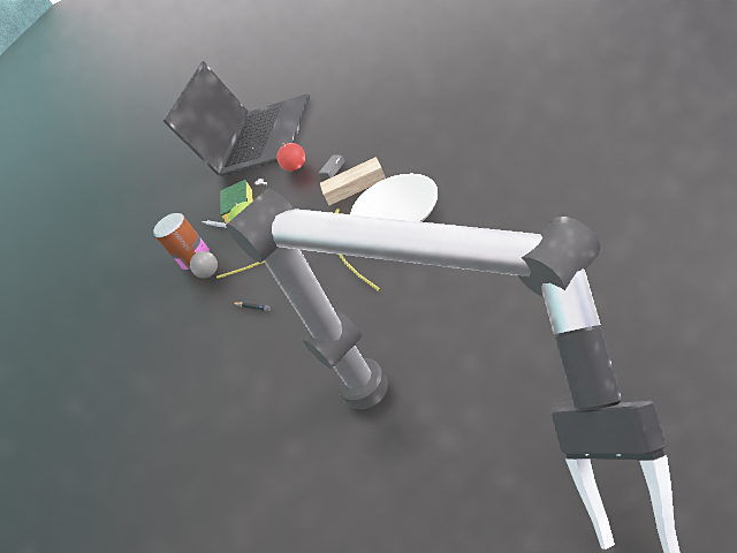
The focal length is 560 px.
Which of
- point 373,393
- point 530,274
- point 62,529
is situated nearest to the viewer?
point 530,274

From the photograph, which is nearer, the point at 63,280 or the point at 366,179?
the point at 366,179

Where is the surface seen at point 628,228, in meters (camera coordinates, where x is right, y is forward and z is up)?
(0.400, 0.872, 0.074)

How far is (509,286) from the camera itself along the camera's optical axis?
0.878 m

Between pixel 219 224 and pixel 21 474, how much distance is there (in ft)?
2.073

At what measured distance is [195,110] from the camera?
148.0cm

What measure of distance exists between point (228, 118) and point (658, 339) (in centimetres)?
127.4

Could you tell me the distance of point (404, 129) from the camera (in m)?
1.311

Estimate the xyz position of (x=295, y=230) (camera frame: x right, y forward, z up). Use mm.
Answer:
(-75, 570, 46)

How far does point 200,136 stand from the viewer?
1464 millimetres

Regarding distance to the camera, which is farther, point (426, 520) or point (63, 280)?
point (63, 280)

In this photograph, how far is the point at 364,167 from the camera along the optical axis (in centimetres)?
120.1

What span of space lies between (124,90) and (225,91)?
98.8 centimetres

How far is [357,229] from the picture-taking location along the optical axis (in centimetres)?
55.7

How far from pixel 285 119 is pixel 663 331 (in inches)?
45.15

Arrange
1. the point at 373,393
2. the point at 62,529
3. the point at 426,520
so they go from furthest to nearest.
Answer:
the point at 62,529, the point at 373,393, the point at 426,520

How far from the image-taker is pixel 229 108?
63.41 inches

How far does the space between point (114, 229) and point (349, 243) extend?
1.159m

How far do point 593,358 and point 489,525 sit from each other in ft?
0.873

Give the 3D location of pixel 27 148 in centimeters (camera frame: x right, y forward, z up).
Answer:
(-142.3, 230.4, 53.5)

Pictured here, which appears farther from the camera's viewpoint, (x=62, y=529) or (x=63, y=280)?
(x=63, y=280)

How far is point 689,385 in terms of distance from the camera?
0.677m

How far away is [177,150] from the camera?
5.621 ft
